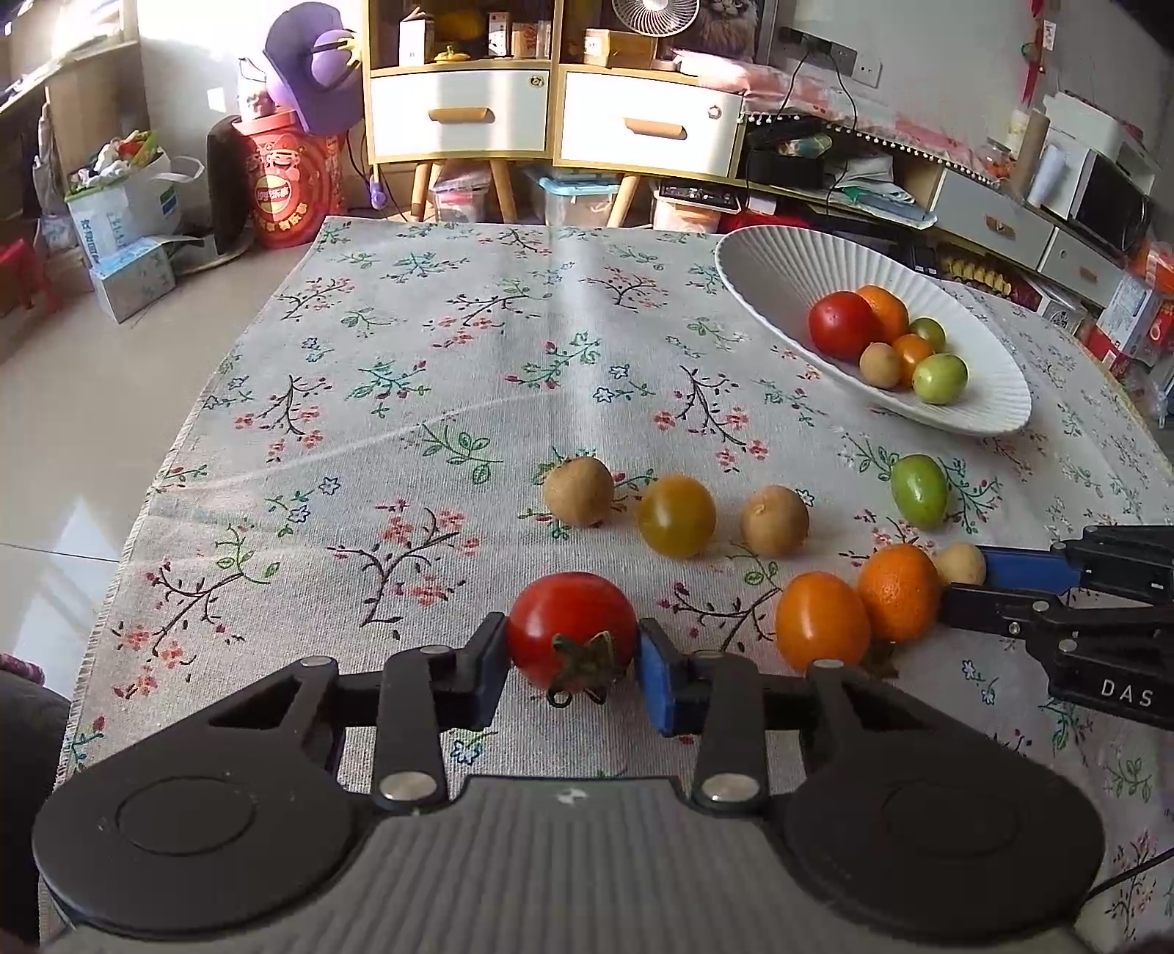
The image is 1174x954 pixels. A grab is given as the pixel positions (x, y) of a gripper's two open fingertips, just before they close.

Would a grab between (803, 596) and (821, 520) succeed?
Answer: No

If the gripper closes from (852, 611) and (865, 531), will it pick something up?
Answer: No

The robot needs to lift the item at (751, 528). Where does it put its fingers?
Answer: [[758, 469], [784, 611]]

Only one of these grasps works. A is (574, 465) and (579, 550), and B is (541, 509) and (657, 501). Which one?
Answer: A

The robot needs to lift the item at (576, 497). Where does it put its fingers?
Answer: [[566, 573], [569, 447]]

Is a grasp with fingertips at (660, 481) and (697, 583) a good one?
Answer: Yes

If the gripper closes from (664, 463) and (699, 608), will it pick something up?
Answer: Yes

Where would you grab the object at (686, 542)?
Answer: [[661, 611], [675, 462]]

